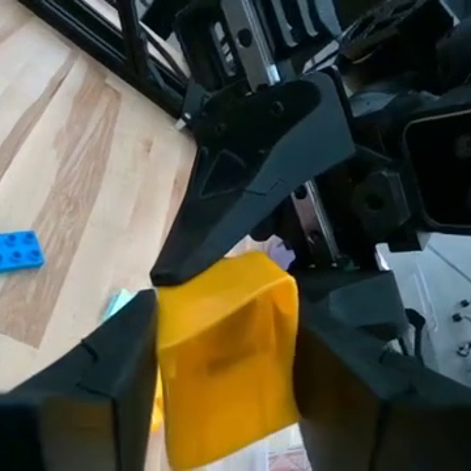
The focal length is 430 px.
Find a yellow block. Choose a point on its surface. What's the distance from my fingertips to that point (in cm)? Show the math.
Where the fingertips would meet: at (221, 310), depth ≈ 10.9 cm
Yellow block: at (228, 313), depth ≈ 8.7 cm
Forward = object depth − fingertip depth = 8.7 − 10.9 = -2.2 cm
Right of the fingertips ≈ -0.1 cm
Down from the fingertips ≈ -0.3 cm
Total distance = √(forward² + right² + down²) = √((-2.2)² + (-0.1)² + (-0.3)²) = 2.2 cm
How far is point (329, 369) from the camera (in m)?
0.077
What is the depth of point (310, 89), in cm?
13.7
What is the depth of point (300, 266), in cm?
17.4
